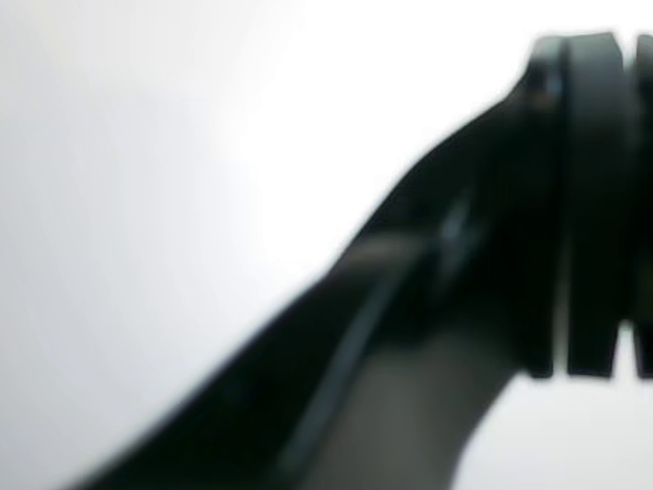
**How far do you reckon the surface at 327,23 is from the surface at 180,368, in cm? Answer in a sentence.**
The vector from the surface at 327,23 to the surface at 180,368 has a length of 20 centimetres.

**Distance to the surface at 327,23 exceeds distance to the surface at 70,406 by how much, in cm? Answer in a sentence.**
Depth-wise, the surface at 327,23 exceeds the surface at 70,406 by 10 centimetres.

**What's the camera's distance to the surface at 345,232, in cm? Answer in a sentence.**
Along the camera's viewing axis, the surface at 345,232 is 41 centimetres out.

**Estimate how far from the lens the surface at 180,368 is. Report lengths in cm. Answer in a sentence.**
The estimated depth of the surface at 180,368 from the camera is 38 centimetres.

**What is the distance between the camera and the surface at 167,324, in cm? Answer in a sentence.**
The camera is separated from the surface at 167,324 by 38 centimetres.

